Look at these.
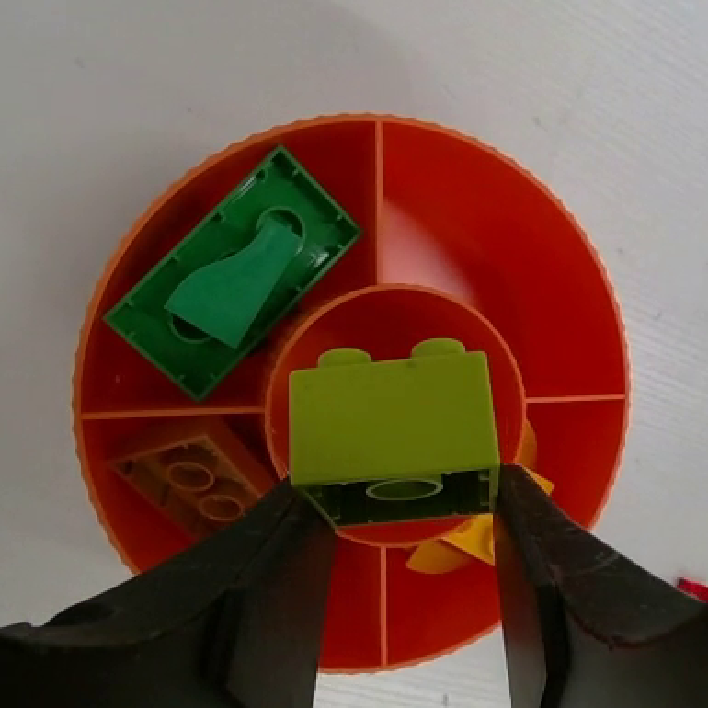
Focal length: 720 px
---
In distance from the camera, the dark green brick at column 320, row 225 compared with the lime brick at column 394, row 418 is farther.
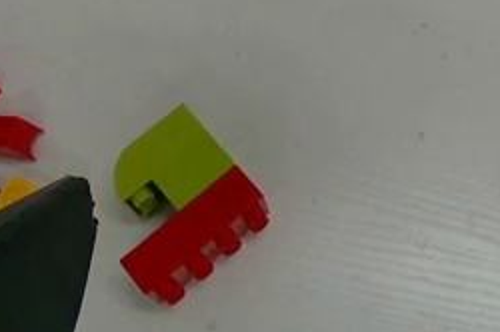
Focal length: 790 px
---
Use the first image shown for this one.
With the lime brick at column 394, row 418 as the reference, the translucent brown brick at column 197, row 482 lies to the left in the picture.
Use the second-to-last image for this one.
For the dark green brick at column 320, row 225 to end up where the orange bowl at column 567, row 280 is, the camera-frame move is 70mm to the right, 12mm down and 20mm forward.
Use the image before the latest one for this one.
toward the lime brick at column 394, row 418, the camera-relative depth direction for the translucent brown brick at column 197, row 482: closer
